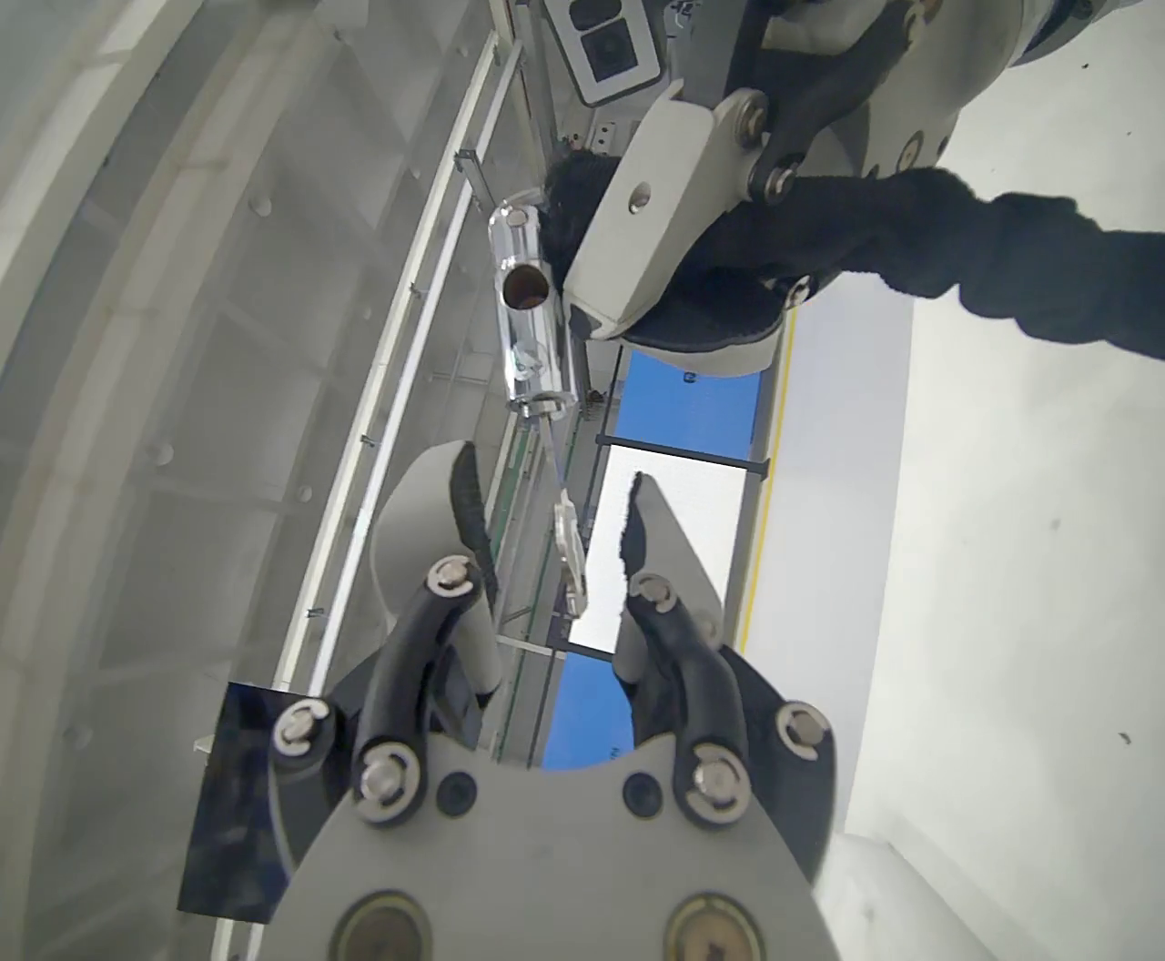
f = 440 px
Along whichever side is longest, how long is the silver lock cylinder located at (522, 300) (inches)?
2.3 in.
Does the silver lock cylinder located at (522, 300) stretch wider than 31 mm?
No.
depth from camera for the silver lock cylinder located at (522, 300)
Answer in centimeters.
10.9 cm.
